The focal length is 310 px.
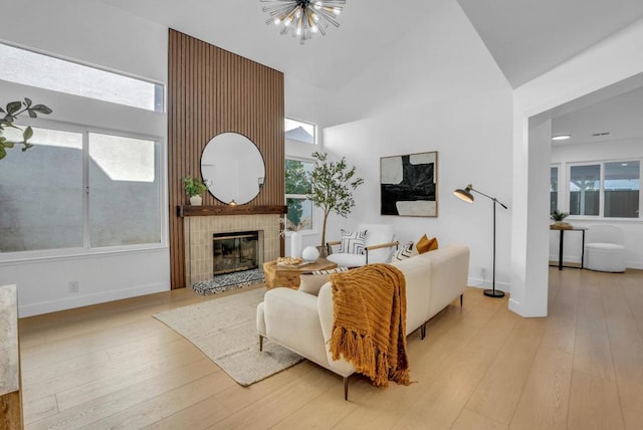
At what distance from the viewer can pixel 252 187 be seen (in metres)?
5.25

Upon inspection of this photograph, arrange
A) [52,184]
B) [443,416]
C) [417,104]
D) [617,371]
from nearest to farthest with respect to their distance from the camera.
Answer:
1. [443,416]
2. [617,371]
3. [52,184]
4. [417,104]

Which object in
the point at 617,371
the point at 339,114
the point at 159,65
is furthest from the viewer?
the point at 339,114

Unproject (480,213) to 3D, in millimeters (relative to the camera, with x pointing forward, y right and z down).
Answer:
(4395, 2260, -21)

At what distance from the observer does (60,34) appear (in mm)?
3402

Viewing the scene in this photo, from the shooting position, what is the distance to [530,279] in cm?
326

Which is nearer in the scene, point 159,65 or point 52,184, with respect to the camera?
point 52,184

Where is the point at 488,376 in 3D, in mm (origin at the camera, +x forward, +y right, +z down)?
(2178, 1176, 1134)

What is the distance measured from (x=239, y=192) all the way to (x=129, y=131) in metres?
1.74

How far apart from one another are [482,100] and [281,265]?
356 centimetres

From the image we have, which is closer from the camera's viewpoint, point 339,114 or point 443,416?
point 443,416

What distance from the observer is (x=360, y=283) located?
1896 mm

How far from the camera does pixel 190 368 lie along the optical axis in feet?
7.50

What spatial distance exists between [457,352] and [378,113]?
4475 millimetres

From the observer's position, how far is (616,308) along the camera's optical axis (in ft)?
11.7

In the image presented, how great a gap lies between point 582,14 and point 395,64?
12.6ft

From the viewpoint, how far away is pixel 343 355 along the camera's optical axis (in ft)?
5.99

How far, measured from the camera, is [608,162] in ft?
19.5

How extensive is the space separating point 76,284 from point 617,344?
17.8 feet

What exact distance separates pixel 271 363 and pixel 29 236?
3039 mm

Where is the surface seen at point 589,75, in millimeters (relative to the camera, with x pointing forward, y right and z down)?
(2408, 2082, -1082)

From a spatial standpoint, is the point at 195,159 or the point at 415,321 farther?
the point at 195,159

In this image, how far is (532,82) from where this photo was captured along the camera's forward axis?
304cm
